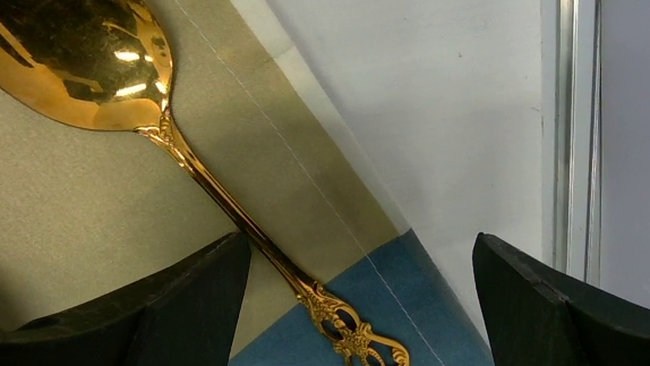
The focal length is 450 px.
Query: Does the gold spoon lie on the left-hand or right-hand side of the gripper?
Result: Should be left.
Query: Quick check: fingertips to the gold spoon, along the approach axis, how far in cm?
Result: 1.2 centimetres more.
